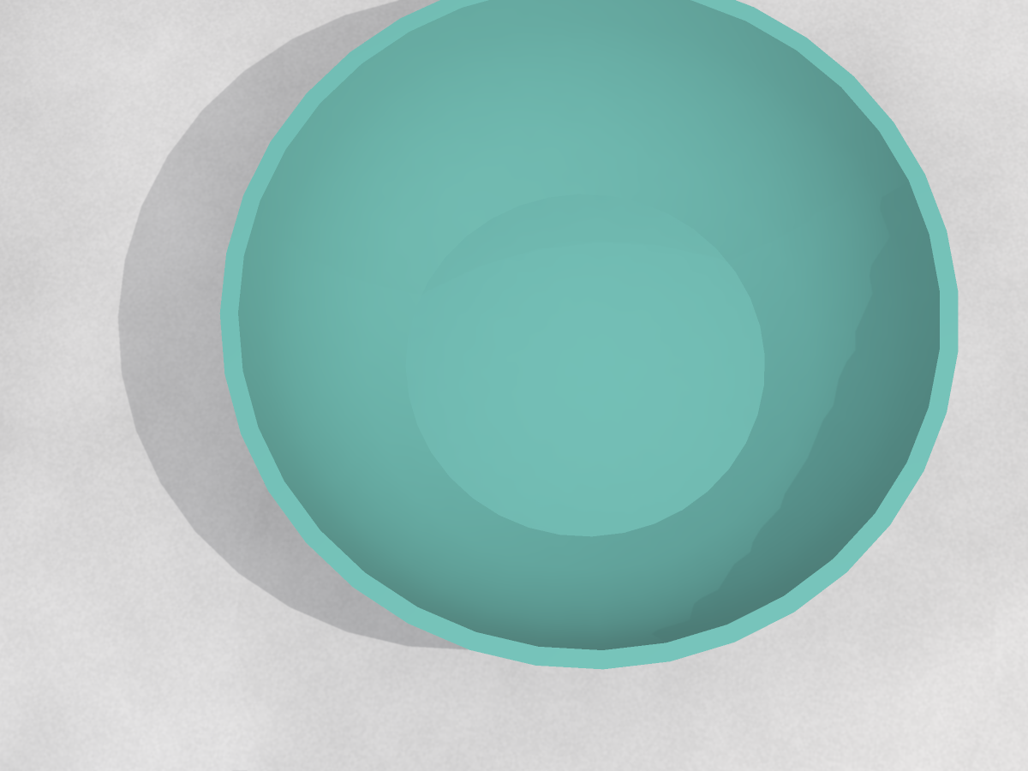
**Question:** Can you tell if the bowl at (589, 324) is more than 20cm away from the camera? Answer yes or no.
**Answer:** yes

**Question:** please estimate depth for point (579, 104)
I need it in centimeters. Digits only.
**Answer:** 38.3

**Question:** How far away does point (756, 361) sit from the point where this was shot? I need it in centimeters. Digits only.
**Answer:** 37.9

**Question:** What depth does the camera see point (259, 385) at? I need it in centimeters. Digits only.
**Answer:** 35.0

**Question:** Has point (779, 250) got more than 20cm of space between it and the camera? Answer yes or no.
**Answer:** yes

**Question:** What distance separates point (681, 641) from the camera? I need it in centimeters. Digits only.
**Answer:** 33.2

